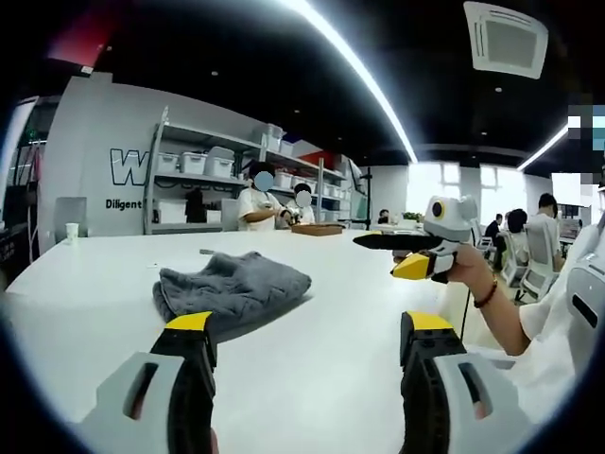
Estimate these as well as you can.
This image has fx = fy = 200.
Question: In this picture, how far from the camera is the grey towel at column 231, row 289?
Answer: That's 0.27 metres.

Question: Would you say the surface at column 269, row 209 or the white table at column 312, row 378 is farther from the camera?
Answer: The surface at column 269, row 209 sits farther back.

Question: Guess how far the surface at column 440, row 190 is from the lens.
Answer: I'd say 4.62 metres.

Question: Relative to the camera, is the surface at column 198, row 198 nearer than the surface at column 412, row 178? (yes/no)
Answer: Yes

